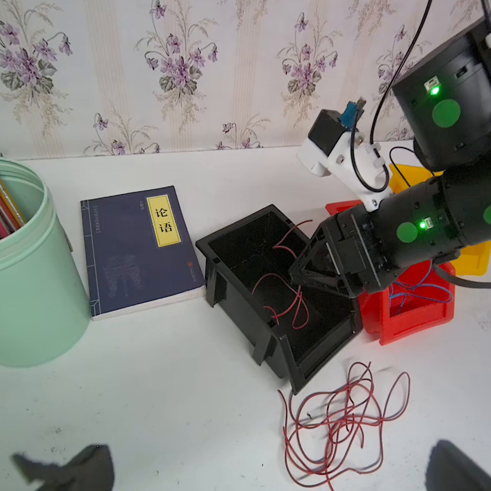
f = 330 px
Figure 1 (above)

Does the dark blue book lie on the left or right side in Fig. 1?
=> left
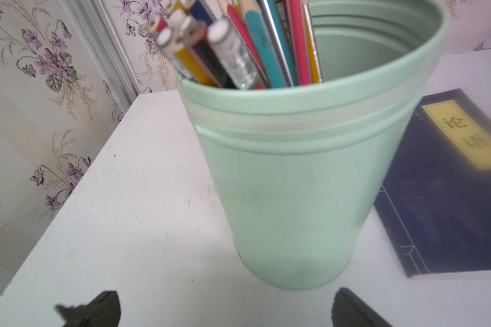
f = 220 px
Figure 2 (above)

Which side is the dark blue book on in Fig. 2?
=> right
